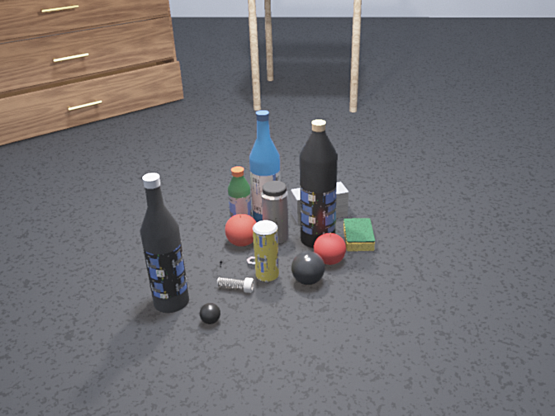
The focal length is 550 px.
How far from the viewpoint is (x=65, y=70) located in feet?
6.57

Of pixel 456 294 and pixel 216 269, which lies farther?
pixel 216 269

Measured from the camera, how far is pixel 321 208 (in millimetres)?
1286

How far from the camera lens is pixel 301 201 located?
1.31 m

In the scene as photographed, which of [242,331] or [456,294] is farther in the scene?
[456,294]

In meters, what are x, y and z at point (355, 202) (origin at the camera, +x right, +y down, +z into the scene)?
(0.218, -0.015, 1.532)

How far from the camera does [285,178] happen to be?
167.0cm

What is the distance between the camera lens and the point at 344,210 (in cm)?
145.5

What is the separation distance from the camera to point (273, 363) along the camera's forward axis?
1.03m

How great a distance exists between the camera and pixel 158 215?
3.477ft

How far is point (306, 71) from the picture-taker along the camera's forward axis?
261.9 cm

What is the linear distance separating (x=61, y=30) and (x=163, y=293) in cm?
126.0

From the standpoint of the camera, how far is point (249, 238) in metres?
1.33

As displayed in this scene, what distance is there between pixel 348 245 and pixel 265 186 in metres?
0.24

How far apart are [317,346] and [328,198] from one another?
0.36 m

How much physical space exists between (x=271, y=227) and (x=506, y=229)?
0.63m

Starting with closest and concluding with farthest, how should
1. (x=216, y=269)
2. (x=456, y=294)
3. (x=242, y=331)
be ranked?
(x=242, y=331) < (x=456, y=294) < (x=216, y=269)

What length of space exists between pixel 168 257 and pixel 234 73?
1.69 metres

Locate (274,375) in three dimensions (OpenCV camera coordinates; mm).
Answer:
(-5, 304, 1002)

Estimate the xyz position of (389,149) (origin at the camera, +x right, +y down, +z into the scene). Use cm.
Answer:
(37.3, -19.4, 182.7)

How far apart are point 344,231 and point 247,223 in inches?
9.71

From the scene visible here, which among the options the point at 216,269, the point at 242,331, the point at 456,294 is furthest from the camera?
the point at 216,269
